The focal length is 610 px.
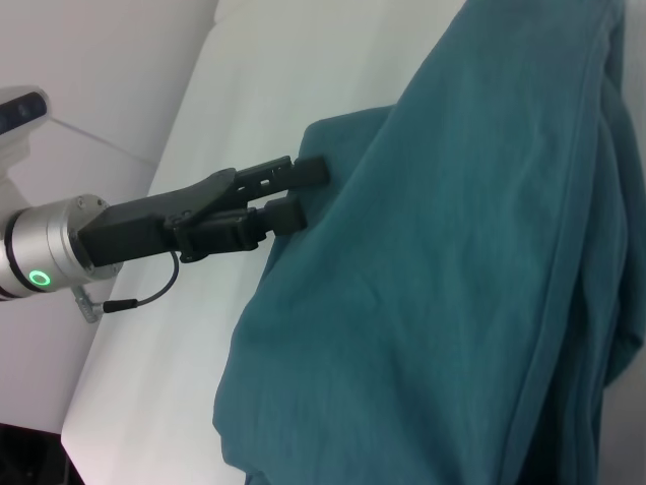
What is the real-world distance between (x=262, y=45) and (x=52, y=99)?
0.363 m

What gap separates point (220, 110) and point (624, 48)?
51.3 centimetres

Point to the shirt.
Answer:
(455, 285)

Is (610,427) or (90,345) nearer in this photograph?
(610,427)

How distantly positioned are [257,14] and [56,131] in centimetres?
34.8

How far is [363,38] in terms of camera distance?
0.467m

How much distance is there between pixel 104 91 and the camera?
2.906 feet

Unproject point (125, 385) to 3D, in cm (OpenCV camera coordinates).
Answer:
(-21.2, 15.4, 66.5)

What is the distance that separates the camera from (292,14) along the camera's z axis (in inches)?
24.20

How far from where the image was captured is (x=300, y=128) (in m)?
0.508

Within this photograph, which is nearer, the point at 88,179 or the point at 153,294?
the point at 153,294

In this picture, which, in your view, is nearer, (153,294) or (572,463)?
(572,463)

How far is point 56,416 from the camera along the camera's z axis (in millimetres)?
861

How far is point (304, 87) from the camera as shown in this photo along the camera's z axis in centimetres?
53.0

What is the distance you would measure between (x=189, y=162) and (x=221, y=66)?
4.97 inches

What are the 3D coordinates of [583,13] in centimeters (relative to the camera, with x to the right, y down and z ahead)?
(11.6, -10.2, 27.7)

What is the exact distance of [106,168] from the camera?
35.55 inches

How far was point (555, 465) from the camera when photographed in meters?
0.224
